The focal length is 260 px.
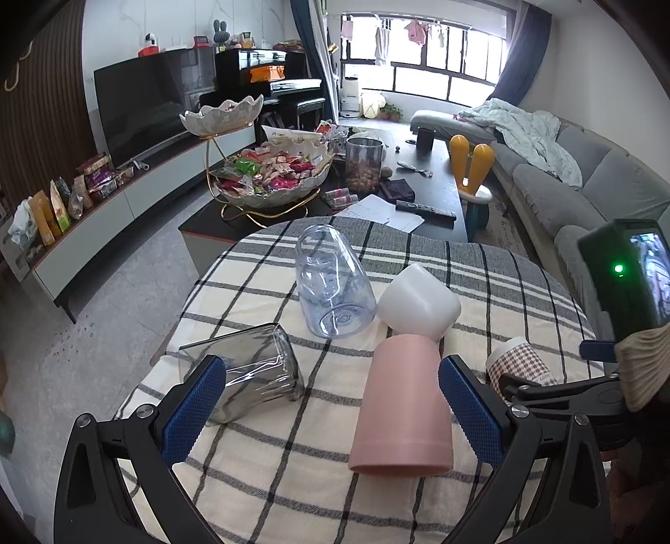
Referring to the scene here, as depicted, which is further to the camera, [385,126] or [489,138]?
[385,126]

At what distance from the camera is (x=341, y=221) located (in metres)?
0.401

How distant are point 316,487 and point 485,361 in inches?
8.12

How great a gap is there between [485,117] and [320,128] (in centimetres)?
180.3

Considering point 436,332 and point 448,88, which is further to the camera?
point 448,88

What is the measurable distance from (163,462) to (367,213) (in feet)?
1.909

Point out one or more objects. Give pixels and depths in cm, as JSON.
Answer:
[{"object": "counter", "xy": [260, 494], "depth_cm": 14.8}]

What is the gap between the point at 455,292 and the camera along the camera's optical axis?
0.295 meters

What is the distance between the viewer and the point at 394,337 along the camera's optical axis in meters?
0.200

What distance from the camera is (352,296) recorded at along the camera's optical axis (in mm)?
233

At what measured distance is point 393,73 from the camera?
3.085 m

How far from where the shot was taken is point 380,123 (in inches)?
130.04

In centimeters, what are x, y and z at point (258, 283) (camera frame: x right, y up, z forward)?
(-9.1, 0.1, 30.8)

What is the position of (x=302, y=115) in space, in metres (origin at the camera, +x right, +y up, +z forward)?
(-0.297, 1.687, 2.163)

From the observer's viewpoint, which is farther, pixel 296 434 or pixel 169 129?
pixel 169 129

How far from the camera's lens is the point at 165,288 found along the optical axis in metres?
0.973

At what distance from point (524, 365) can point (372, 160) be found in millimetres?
588

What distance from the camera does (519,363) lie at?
0.570ft
